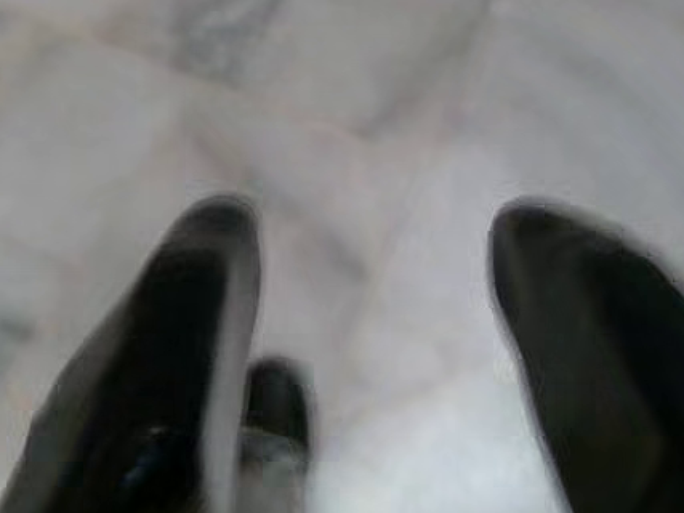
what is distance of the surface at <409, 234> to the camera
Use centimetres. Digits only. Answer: 63.6
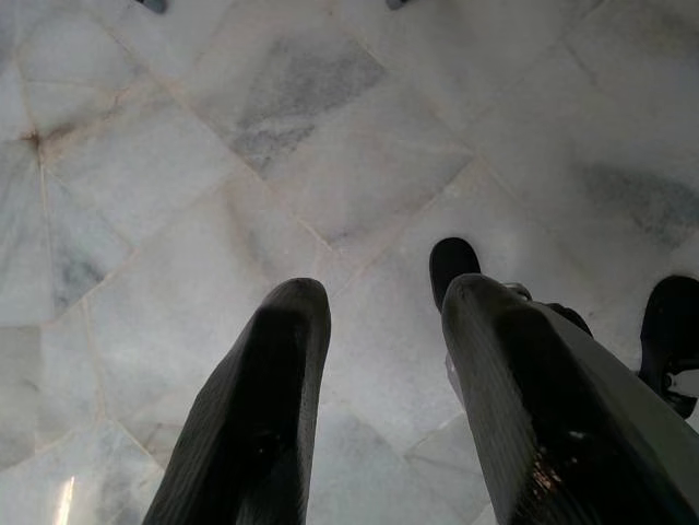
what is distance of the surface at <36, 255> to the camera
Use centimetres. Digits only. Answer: 75.7
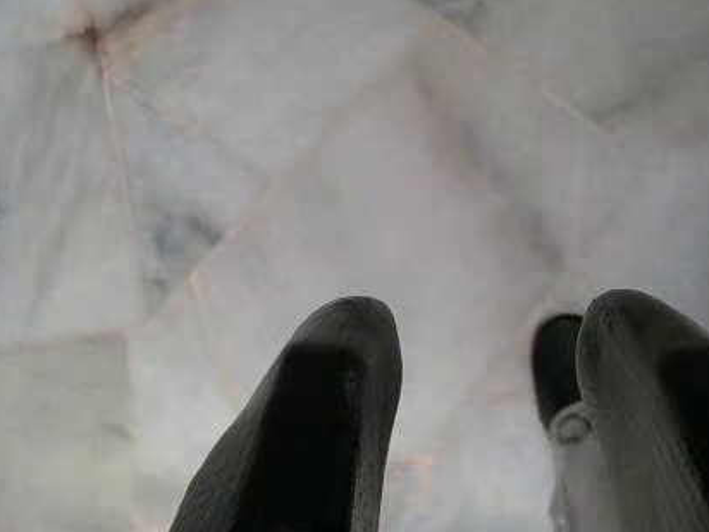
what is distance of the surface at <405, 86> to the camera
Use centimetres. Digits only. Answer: 68.3
